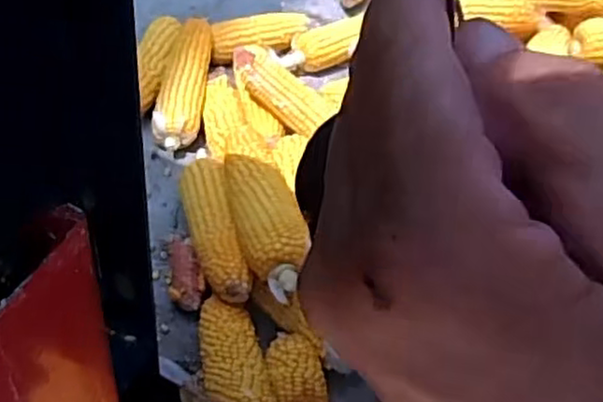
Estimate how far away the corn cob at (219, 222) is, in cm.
69.5
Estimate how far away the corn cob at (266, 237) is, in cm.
65.1
